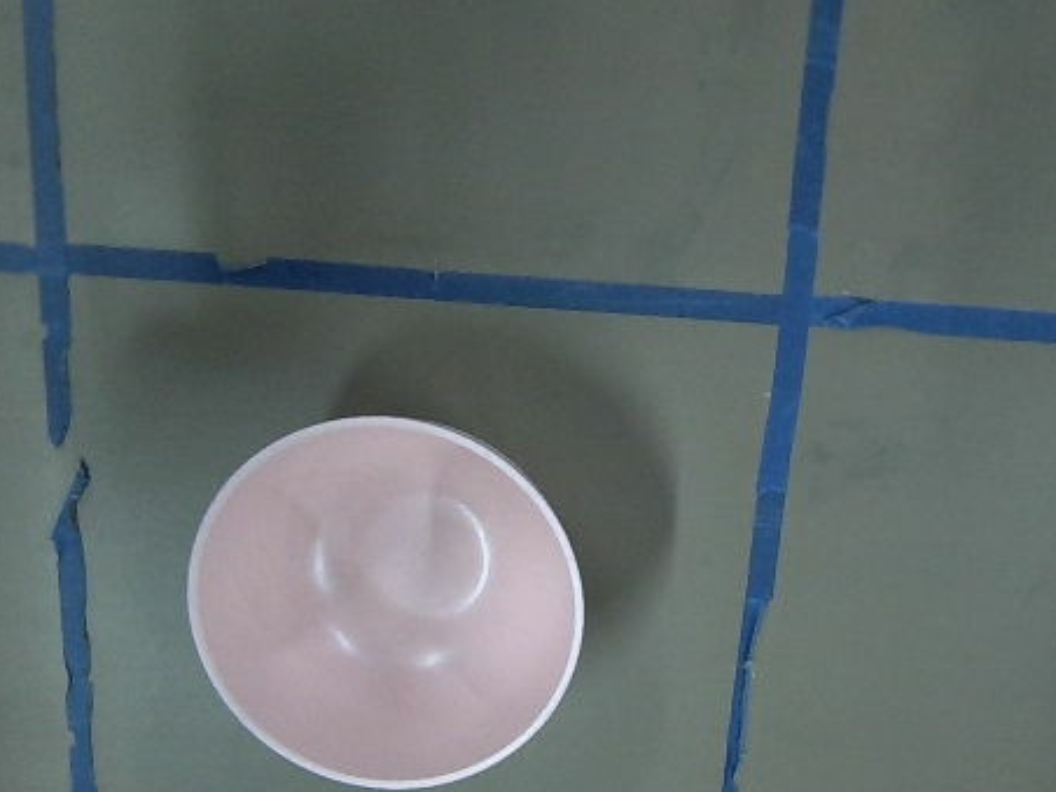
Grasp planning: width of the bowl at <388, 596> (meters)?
Looks like 0.120 meters.
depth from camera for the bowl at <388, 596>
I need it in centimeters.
Looks like 38.3 centimeters.
